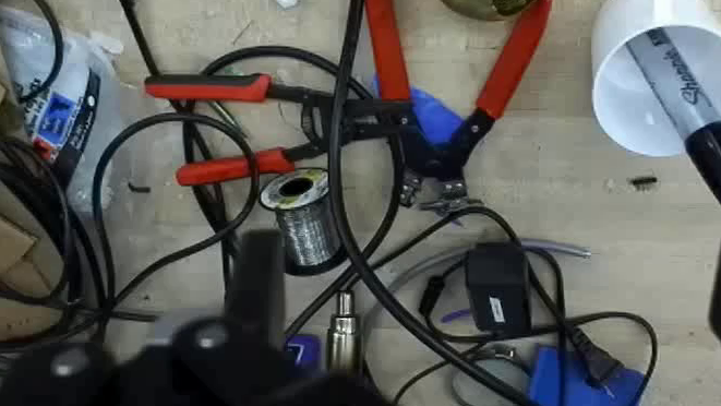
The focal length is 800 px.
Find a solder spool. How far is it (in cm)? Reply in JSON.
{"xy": [296, 191], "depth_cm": 52.9}
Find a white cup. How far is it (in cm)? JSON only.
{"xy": [655, 3], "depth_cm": 38.0}
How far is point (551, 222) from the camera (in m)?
0.54
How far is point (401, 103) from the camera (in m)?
0.50
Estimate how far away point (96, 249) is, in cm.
61.0
